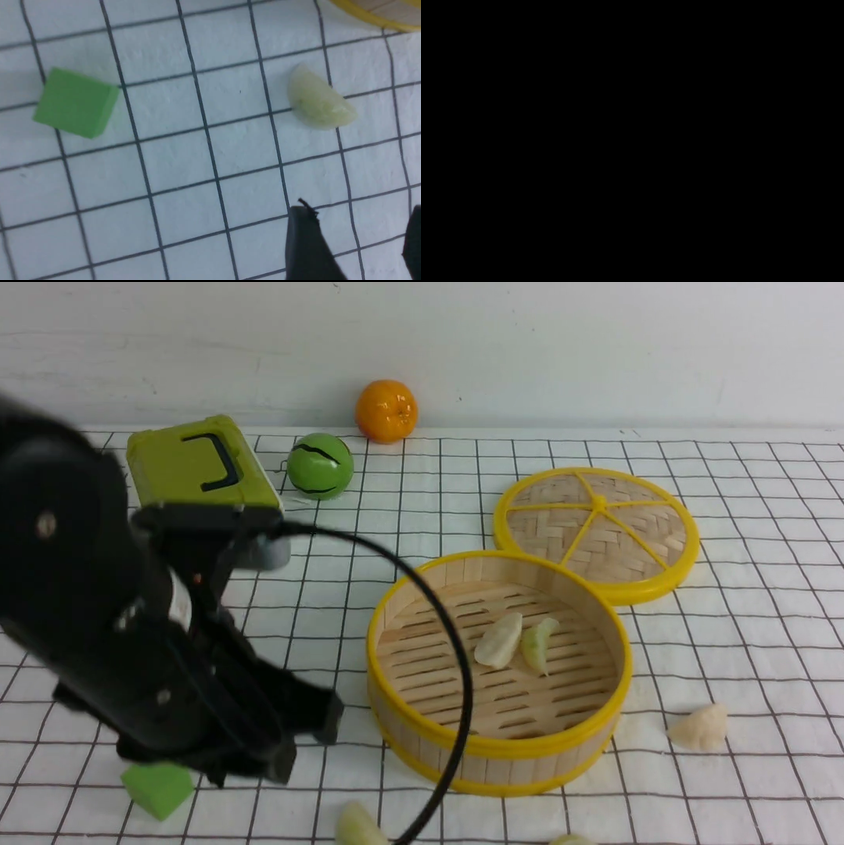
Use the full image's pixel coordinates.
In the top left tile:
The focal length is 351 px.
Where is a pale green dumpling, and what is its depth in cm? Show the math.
Location: (317, 103)
Edges: (288, 78), (341, 126)
Span in the image = √((341 - 288)² + (126 - 78)²) = 72 px
True span ≈ 5.5 cm
Depth = focal length · true span / span in the image = 351 · 5.5 / 72 = 26.8 cm
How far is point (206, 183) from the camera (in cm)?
26.2
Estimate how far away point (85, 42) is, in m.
0.244
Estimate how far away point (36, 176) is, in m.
0.243
